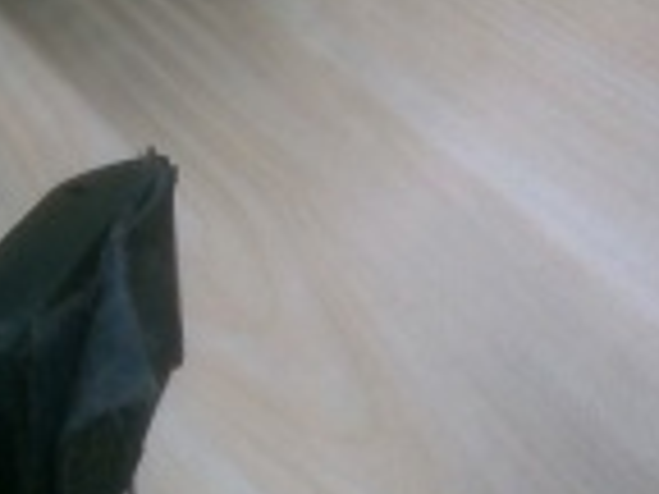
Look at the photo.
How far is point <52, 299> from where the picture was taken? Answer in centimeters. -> About 7.5 cm.
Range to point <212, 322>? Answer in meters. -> About 0.191 m.
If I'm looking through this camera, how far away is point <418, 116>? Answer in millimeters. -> About 199 mm.
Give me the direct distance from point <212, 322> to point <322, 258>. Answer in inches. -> About 0.9 in.
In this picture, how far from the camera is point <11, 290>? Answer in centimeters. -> About 7.6 cm.
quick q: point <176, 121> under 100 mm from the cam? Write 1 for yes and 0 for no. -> 0
